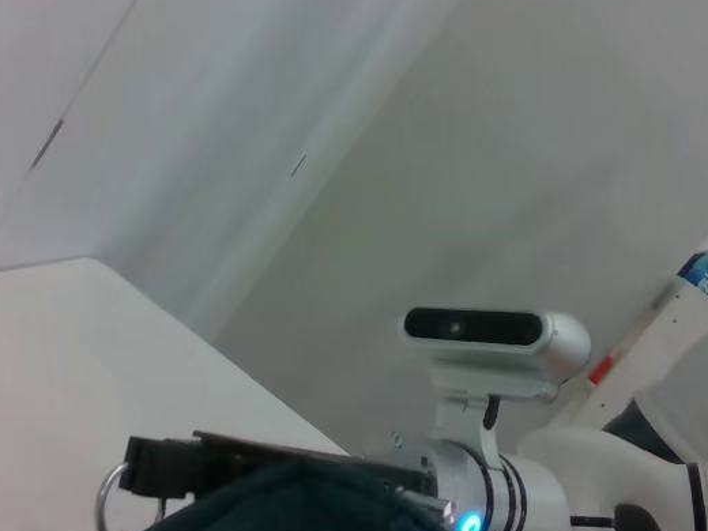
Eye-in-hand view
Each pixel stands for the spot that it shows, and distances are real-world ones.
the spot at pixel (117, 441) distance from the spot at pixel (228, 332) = 1066 mm.
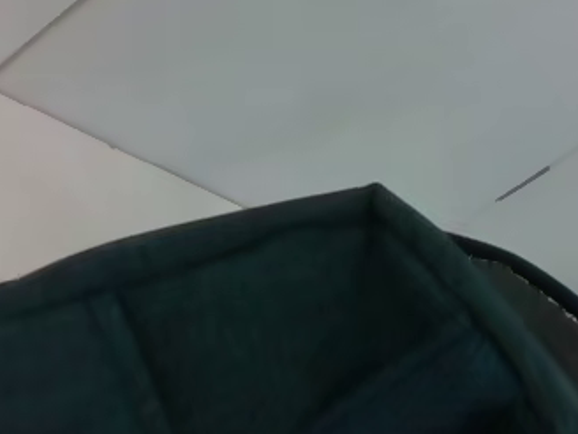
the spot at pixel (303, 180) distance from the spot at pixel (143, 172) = 107 mm.
